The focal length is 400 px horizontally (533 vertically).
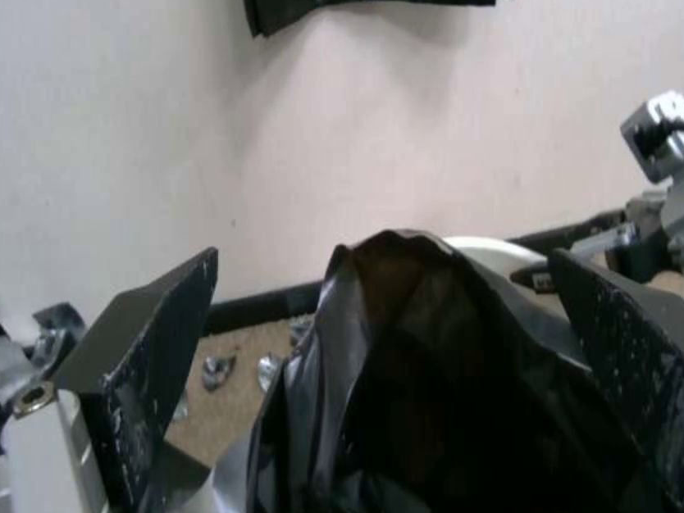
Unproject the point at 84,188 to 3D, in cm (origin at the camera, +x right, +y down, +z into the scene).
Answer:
(-33.3, -6.6, 51.7)

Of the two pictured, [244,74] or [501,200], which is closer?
[244,74]

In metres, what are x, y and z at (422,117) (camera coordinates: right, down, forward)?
(0.113, -0.145, 0.555)

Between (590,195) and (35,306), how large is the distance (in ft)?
2.96

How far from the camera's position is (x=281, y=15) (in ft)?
1.35

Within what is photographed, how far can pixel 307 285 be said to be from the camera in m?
0.68

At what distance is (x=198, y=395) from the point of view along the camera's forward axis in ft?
2.03

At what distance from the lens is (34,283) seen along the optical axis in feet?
1.88

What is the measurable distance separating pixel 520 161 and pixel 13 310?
2.571 ft

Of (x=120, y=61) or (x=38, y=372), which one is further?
(x=38, y=372)

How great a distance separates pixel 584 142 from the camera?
62.7cm

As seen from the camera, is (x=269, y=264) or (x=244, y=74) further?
(x=269, y=264)

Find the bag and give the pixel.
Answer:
[428, 368]

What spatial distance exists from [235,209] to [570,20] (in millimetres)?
493

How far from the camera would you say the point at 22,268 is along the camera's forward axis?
0.56m

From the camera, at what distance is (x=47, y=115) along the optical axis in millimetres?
465

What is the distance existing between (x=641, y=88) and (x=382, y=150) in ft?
1.32

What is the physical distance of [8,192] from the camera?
1.647ft
